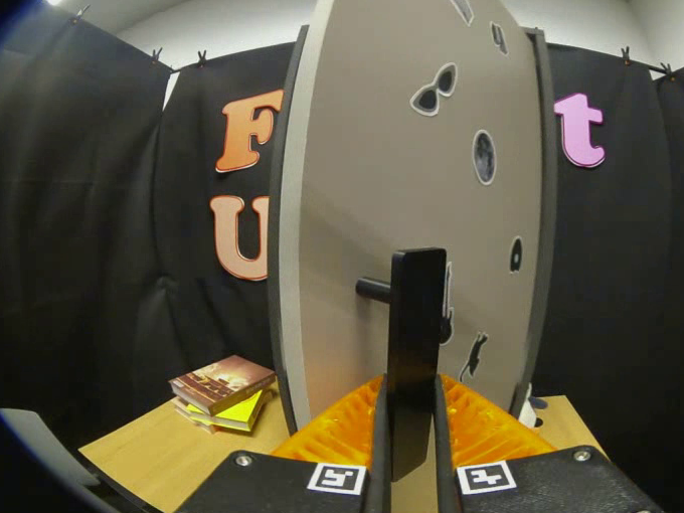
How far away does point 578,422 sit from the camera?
0.57 meters

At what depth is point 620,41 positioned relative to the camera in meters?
0.81

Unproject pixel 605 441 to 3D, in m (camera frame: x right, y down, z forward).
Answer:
(0.890, 0.820, 0.724)

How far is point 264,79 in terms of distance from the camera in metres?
1.01

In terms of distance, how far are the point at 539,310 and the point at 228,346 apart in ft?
3.33

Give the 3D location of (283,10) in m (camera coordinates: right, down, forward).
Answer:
(-0.358, -1.232, 1.059)

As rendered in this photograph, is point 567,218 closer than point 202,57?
Yes

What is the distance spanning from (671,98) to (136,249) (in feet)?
6.55

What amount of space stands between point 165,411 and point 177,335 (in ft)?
1.47

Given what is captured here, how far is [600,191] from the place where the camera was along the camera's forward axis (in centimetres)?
72.6

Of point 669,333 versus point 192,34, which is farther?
point 192,34

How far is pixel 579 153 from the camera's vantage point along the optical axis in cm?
73.6

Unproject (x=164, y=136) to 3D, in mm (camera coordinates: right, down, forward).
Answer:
(-732, -512, 1083)

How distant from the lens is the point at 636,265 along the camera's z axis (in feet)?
2.28

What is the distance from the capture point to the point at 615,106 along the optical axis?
669mm

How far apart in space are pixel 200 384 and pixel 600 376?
3.808 feet

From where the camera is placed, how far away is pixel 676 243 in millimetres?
627

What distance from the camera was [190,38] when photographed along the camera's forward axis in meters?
1.17

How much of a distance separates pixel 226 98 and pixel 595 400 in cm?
179.5

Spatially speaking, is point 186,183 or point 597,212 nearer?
point 597,212

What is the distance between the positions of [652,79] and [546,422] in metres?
1.35
